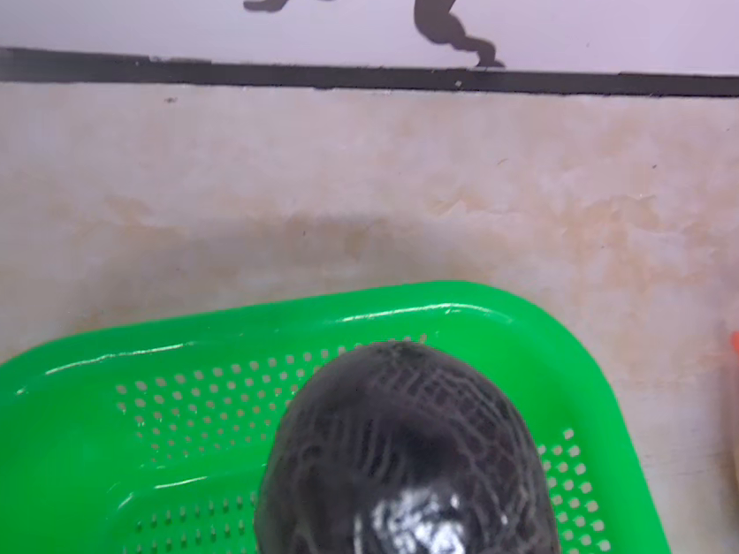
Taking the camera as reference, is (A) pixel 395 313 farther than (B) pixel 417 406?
Yes

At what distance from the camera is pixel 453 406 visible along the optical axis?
7.4 cm

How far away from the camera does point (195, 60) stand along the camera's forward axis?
1.470ft

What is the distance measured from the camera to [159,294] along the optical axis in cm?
34.9

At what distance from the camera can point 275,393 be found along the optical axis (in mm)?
269

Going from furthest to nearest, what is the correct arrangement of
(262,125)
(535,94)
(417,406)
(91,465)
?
(535,94) → (262,125) → (91,465) → (417,406)

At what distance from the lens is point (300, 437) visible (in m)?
0.075

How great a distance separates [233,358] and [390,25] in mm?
290

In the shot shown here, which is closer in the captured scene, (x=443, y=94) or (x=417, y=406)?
(x=417, y=406)

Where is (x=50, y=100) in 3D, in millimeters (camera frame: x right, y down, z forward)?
(-198, -104, 404)

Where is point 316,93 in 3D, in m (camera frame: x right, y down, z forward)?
(-0.034, -0.119, 0.424)

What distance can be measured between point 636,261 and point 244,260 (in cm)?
25.4

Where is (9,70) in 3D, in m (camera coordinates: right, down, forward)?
(-0.231, -0.125, 0.420)

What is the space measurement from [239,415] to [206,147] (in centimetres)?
18.7

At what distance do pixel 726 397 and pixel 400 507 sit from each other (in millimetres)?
355

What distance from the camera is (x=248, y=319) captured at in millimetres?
244

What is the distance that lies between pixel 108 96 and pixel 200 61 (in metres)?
0.071

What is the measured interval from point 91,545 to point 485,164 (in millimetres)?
308

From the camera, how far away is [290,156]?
398 millimetres

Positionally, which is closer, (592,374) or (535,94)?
(592,374)

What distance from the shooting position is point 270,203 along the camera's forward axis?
38.2cm

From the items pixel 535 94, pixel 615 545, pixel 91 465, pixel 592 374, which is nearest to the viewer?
pixel 615 545

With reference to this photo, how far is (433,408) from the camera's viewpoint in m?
0.073
